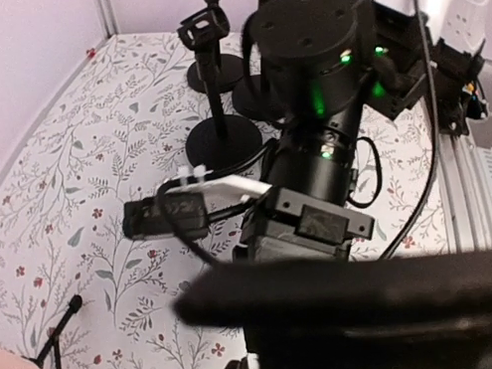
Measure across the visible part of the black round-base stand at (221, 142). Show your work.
Physical size ≈ 11.0 cm
Edge pixels: (186, 149), (261, 136)
Size in pixels = √((261 - 186)² + (149 - 136)²) = 76 px
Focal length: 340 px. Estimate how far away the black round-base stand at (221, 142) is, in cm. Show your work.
Distance from the camera = focal length · physical size / size in pixels = 340 · 11.0 / 76 = 49.2 cm
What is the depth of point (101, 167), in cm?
45.9
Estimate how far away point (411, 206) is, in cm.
44.2
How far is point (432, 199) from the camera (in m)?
0.45
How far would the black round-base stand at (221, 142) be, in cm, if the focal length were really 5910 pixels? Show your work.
Distance from the camera = focal length · physical size / size in pixels = 5910 · 11.0 / 76 = 855.4 cm
